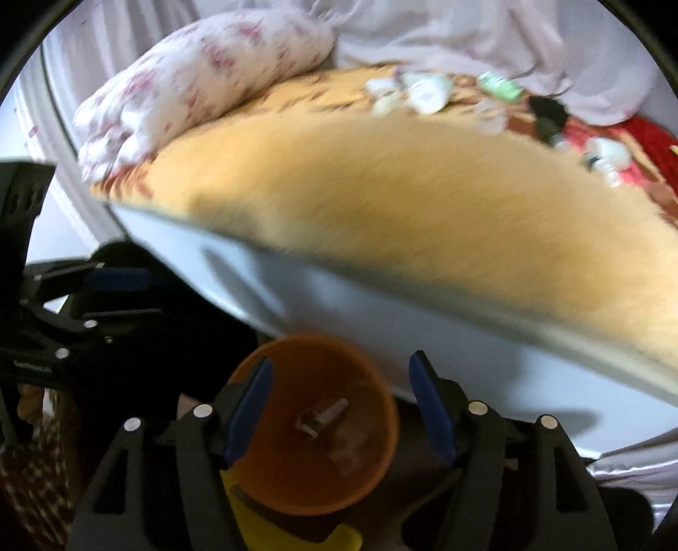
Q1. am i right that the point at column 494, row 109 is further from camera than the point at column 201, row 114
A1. No.

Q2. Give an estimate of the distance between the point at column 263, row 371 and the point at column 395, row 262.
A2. Approximately 8.7 centimetres.

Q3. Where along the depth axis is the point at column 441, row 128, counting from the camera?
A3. Approximately 15.1 centimetres.

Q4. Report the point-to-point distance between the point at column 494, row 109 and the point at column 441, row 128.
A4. Approximately 22.8 centimetres.

